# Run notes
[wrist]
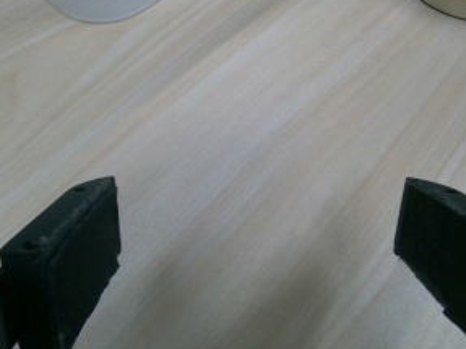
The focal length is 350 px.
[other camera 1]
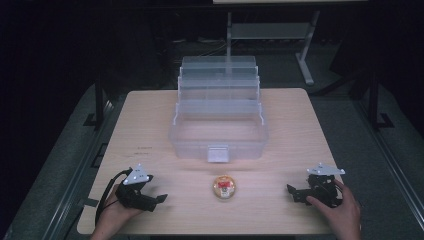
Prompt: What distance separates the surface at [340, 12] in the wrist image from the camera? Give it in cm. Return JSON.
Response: {"estimate_cm": 18.6}

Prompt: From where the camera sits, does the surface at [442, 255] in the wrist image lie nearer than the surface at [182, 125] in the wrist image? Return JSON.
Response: {"estimate": true}

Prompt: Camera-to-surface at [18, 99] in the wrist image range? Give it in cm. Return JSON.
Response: {"estimate_cm": 15.3}

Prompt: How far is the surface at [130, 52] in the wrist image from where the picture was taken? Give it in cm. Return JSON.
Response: {"estimate_cm": 16.8}

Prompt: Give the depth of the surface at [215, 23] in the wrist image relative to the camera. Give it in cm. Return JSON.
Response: {"estimate_cm": 17.8}

